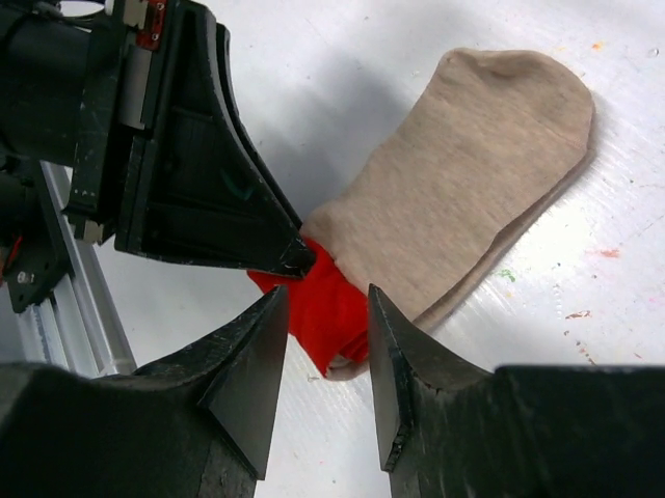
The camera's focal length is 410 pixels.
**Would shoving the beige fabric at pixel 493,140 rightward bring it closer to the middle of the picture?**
no

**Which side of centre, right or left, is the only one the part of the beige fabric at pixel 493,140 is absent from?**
left

